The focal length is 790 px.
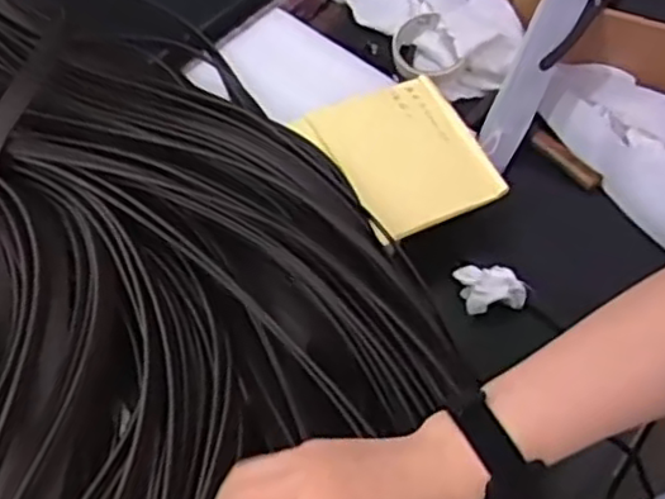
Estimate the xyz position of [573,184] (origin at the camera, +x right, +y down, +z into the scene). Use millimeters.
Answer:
(235, -64, 774)

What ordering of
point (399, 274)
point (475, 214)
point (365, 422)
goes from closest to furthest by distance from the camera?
1. point (365, 422)
2. point (399, 274)
3. point (475, 214)

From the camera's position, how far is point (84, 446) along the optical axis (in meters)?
0.575

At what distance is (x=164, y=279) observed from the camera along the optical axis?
59.2 cm

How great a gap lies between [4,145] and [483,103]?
48.6 centimetres

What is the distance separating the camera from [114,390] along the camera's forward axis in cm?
59.6

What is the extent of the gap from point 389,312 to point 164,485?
0.648 feet

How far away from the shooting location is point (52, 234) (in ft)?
1.923

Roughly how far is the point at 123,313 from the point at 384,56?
0.456 meters

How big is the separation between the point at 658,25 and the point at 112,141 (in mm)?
541

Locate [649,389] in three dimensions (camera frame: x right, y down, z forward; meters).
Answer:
(0.168, 0.074, 0.423)

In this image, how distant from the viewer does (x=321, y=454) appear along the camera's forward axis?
0.437 m

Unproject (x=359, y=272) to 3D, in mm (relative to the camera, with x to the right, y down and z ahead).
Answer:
(20, 17, 596)

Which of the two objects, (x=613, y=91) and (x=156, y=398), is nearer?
(x=156, y=398)

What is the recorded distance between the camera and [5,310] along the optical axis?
58.4 cm

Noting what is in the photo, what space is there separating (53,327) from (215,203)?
0.492 ft

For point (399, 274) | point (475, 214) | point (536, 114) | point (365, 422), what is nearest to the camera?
point (365, 422)

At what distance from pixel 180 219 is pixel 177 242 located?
2.0cm

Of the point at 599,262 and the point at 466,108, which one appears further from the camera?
the point at 466,108

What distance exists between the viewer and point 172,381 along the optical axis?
0.575 metres

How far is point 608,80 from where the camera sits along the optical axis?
83.2 centimetres

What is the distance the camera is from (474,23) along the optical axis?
84.2 centimetres

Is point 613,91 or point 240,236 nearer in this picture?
point 240,236
